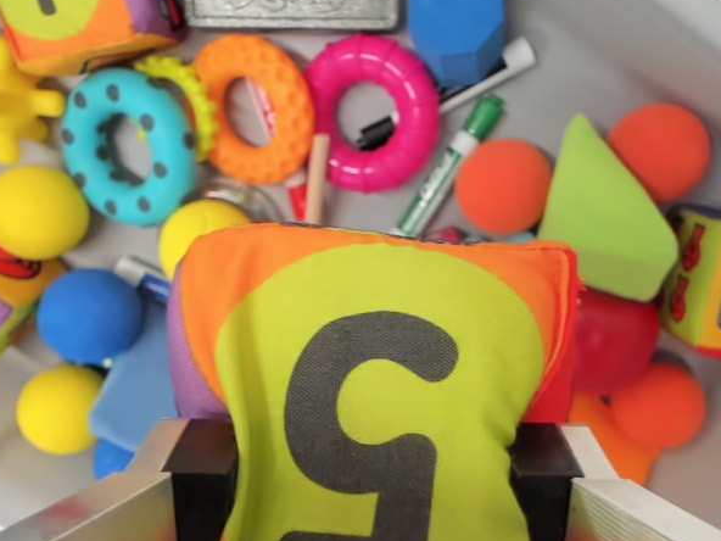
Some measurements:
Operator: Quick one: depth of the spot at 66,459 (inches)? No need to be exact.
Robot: It's about 18 in away.
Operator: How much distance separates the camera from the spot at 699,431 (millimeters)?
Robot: The depth is 437 mm.
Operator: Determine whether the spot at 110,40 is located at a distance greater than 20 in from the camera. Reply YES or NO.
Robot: NO
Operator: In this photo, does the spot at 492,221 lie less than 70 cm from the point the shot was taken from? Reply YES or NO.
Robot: YES
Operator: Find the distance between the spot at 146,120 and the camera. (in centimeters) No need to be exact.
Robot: Its depth is about 37 cm.
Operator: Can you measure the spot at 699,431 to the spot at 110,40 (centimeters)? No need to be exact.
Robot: Roughly 46 cm.
